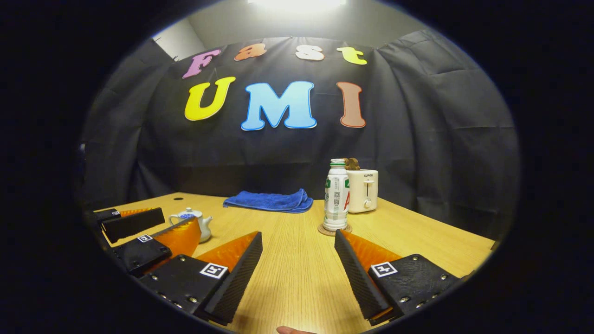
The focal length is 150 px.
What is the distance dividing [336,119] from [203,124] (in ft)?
2.29

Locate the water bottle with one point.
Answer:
(336, 197)

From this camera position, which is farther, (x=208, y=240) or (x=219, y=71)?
(x=219, y=71)

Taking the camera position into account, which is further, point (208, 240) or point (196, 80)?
point (196, 80)

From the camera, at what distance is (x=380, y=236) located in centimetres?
28.3

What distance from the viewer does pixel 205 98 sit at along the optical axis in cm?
60.8

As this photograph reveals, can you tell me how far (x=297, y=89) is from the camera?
65.8 cm

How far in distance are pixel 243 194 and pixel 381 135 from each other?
2.601 ft

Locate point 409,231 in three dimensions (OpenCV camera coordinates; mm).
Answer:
(302, 184, 274)

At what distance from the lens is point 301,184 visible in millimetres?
696

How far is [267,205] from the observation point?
20.84 inches

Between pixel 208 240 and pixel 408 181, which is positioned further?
pixel 408 181

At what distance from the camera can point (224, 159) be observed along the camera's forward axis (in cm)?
65.7

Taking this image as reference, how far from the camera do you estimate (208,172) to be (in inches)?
26.01

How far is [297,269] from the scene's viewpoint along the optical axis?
0.647 ft

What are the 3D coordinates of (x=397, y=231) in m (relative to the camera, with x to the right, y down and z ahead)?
(0.266, 0.183, 0.293)

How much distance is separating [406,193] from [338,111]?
63.2cm

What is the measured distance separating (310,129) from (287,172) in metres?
0.26
